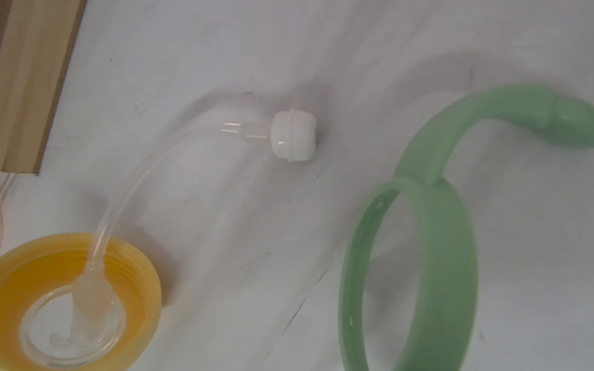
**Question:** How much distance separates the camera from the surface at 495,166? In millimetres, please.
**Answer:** About 122 mm.

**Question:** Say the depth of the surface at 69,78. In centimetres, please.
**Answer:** About 18.4 cm.

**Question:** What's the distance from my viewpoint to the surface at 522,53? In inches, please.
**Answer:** About 4.8 in.

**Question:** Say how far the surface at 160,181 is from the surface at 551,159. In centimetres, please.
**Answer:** About 15.8 cm.

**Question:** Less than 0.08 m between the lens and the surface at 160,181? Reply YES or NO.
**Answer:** NO.

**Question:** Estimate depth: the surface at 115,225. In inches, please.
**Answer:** About 6.9 in.

